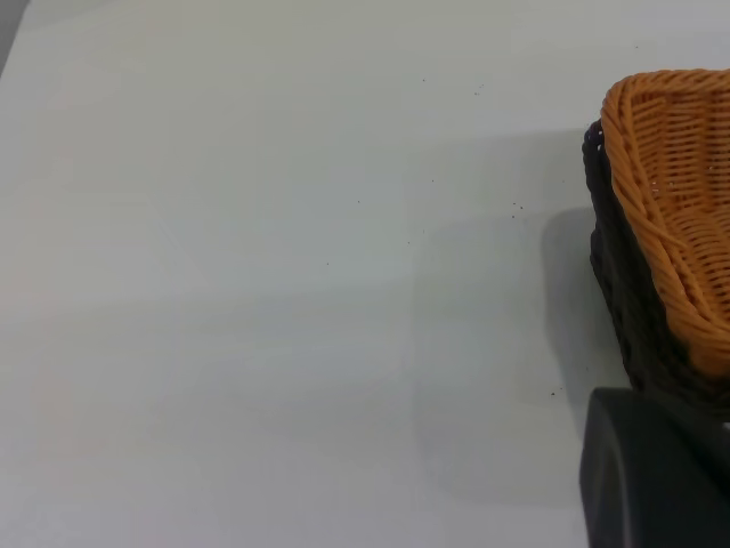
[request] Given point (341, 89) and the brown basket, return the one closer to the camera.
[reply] The brown basket.
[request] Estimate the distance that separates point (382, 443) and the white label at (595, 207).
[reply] I don't see a white label.
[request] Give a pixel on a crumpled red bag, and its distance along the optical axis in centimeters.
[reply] I'd need a view that shows the crumpled red bag, and this one doesn't.
